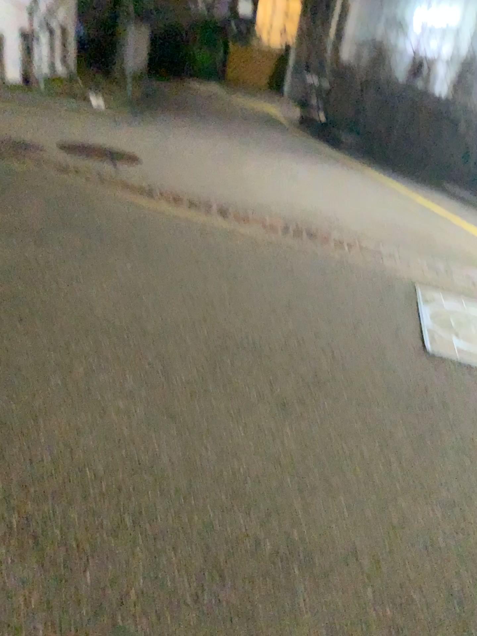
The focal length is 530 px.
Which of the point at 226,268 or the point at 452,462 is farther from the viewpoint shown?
the point at 226,268

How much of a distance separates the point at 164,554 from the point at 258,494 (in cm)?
48

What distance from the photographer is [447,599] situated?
1.85m

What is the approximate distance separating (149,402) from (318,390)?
94 centimetres

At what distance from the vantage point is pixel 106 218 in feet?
15.3

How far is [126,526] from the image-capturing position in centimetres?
185

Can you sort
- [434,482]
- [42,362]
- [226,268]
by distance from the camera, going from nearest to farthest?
1. [434,482]
2. [42,362]
3. [226,268]

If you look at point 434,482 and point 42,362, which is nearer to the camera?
point 434,482

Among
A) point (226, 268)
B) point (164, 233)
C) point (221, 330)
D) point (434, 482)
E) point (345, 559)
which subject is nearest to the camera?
point (345, 559)

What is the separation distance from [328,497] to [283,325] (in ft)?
4.85

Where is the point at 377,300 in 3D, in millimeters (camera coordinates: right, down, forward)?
(1103, -83, 4148)

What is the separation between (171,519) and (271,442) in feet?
2.14

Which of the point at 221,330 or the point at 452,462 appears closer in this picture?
the point at 452,462

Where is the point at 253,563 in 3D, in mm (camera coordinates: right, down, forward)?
(55, 873, 1818)

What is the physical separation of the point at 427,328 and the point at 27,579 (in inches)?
120

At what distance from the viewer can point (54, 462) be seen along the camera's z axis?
2051 mm

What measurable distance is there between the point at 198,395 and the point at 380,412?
0.97 m

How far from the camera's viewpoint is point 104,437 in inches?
87.7

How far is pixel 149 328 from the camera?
3107 mm

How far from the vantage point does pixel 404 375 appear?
3193mm

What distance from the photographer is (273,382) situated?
2865 mm

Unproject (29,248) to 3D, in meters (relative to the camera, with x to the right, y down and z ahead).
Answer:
(-1.49, -0.45, 3.79)

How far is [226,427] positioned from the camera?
8.03 ft
